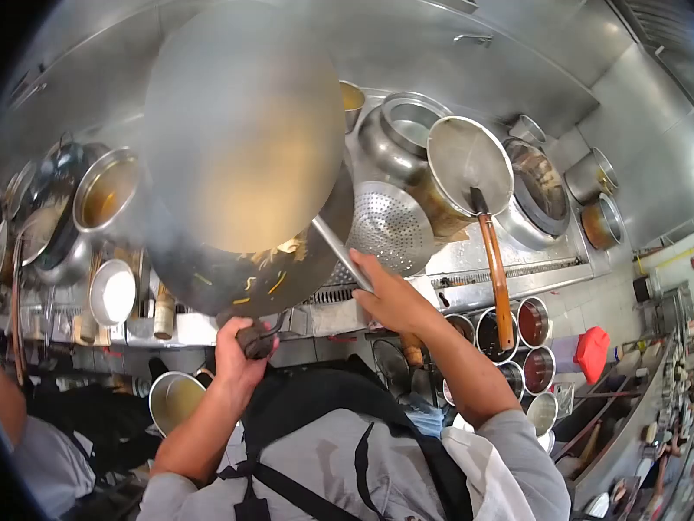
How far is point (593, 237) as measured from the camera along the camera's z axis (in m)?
0.862

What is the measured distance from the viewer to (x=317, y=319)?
620 millimetres

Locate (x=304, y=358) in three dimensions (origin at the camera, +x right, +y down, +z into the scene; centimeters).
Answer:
(-22.6, 50.3, 131.1)

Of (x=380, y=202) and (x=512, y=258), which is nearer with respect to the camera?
(x=380, y=202)

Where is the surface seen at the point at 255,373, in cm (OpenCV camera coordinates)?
(-14.5, 17.2, 37.1)

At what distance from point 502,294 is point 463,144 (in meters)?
0.453

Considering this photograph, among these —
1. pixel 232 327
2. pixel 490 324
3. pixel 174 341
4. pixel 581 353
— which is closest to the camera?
pixel 232 327

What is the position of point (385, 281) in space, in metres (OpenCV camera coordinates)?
(0.053, 0.029, 0.366)

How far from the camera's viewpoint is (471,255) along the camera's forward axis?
32.86 inches

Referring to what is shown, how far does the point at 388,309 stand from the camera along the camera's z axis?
35.2 centimetres

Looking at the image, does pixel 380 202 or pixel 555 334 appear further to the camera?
pixel 555 334

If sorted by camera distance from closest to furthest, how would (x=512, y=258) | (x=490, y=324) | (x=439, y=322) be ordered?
(x=439, y=322) < (x=490, y=324) < (x=512, y=258)

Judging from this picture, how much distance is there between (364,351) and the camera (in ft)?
4.669

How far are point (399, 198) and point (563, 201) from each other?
85.6cm

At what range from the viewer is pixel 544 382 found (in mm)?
582

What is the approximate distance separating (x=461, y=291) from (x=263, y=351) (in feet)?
1.865

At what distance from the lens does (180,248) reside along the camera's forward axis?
1.610 ft

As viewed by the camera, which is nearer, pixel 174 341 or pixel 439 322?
pixel 439 322

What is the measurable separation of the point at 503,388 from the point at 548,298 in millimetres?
1975

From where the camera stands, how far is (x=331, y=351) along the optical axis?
140.2 centimetres

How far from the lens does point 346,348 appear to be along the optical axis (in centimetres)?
142.0

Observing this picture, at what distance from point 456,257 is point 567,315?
1.819 metres

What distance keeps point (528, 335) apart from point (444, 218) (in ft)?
1.627
